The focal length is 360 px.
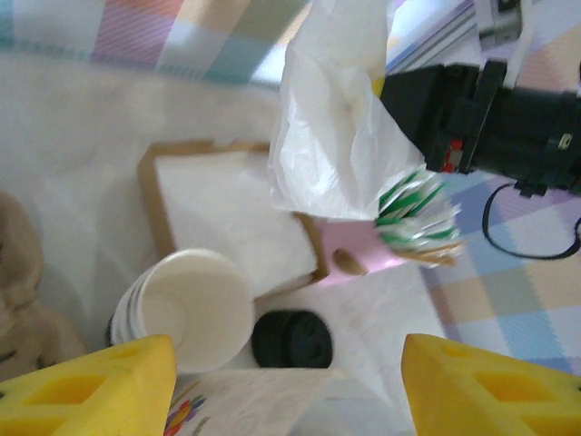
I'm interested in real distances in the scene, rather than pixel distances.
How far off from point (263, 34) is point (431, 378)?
58.9 cm

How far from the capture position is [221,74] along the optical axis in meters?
0.615

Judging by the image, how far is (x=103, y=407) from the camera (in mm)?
60

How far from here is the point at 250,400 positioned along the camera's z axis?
211mm

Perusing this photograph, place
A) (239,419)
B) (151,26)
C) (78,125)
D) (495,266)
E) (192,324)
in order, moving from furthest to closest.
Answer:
(495,266) → (151,26) → (78,125) → (192,324) → (239,419)

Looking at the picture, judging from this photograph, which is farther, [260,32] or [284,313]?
[260,32]

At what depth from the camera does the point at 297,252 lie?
1.680 ft

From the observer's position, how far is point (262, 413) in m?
0.188

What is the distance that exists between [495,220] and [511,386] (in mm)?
733

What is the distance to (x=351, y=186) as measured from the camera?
0.828 feet

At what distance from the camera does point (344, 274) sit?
1.707ft

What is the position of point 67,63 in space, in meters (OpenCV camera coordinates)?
(-0.279, -0.200, 0.452)

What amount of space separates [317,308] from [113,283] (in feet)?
0.966

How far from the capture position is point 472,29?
0.677 meters

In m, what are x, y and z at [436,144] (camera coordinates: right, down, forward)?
(0.090, -0.045, 0.213)

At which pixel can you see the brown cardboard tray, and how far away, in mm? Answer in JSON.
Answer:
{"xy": [152, 204], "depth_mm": 427}

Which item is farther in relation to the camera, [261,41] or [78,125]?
[261,41]

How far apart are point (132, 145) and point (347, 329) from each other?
0.419 meters
